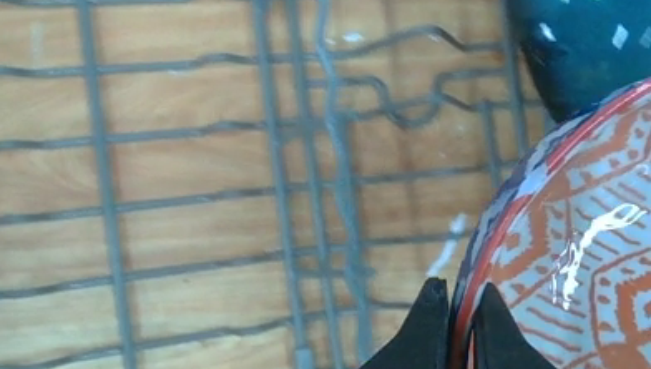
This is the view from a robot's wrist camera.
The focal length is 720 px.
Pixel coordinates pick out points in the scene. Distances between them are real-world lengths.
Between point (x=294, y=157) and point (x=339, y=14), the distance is 69 millimetres.
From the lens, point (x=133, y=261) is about 322 millimetres away.
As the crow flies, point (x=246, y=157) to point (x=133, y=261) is 64 millimetres.
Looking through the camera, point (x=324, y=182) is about 332 millimetres away.
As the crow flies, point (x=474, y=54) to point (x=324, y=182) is 96 millimetres.
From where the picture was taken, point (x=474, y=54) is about 344 millimetres away.
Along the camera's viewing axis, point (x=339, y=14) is 338 millimetres out.
